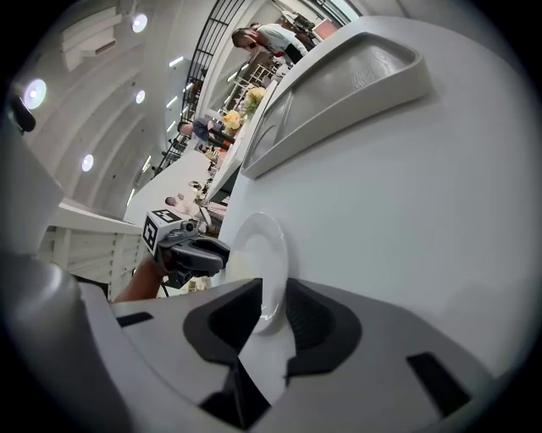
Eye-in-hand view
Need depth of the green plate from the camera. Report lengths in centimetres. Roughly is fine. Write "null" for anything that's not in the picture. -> null
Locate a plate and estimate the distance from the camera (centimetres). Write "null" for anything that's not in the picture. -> (258,249), 16 cm
